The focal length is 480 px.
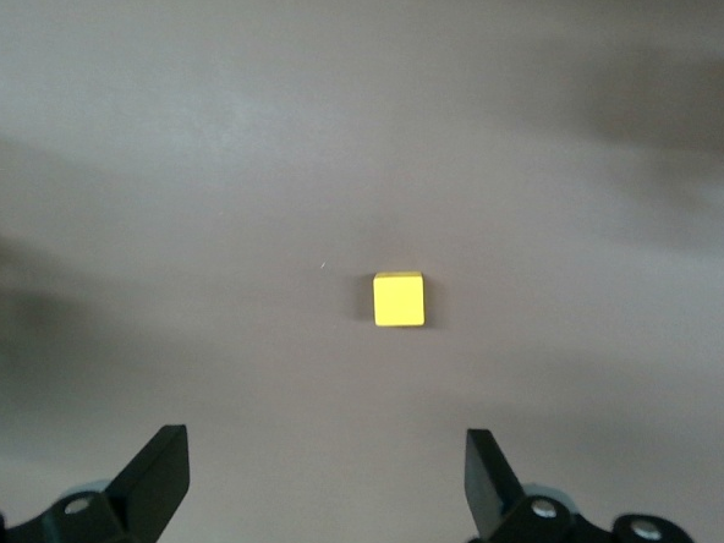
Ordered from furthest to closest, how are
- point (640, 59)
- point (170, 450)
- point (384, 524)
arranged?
point (384, 524) → point (640, 59) → point (170, 450)

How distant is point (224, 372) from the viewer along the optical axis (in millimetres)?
562

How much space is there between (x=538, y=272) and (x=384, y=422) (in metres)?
0.242

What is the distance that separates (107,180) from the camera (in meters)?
0.550

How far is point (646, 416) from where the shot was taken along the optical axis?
20.26 inches

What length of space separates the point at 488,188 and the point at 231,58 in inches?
12.42

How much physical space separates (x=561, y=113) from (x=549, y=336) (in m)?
0.238

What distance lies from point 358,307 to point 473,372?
0.484ft

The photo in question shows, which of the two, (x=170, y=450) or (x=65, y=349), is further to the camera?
(x=65, y=349)

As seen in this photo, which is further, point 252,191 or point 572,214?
point 252,191

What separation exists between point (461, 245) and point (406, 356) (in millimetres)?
139

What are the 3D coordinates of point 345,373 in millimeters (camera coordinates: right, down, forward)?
(-19, 117, 546)

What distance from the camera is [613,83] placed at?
47.9 cm

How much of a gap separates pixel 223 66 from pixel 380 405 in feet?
1.379

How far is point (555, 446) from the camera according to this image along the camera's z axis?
52.9 cm

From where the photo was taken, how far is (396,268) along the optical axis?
1.725 feet

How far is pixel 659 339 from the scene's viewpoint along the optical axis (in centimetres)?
50.4

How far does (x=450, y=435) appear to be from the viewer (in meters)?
0.541

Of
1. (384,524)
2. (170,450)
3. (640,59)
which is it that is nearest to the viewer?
(170,450)

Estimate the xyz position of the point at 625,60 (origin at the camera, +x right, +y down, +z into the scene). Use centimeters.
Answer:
(26.8, -21.5, 47.6)

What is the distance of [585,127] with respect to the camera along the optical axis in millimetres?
487

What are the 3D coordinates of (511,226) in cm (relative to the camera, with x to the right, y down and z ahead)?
(16.1, -4.8, 50.7)
